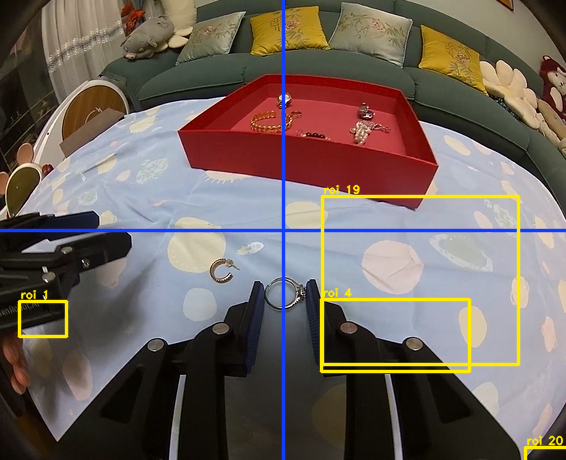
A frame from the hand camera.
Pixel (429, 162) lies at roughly thirteen centimetres from the camera.
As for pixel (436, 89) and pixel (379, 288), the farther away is pixel (436, 89).
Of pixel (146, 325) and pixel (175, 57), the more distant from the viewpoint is pixel (175, 57).
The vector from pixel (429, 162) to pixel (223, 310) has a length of eighteen centimetres.
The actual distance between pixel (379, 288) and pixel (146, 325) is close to sixteen centimetres.
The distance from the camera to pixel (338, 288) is fourteen centimetres.
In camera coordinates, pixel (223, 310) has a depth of thirteen centimetres.
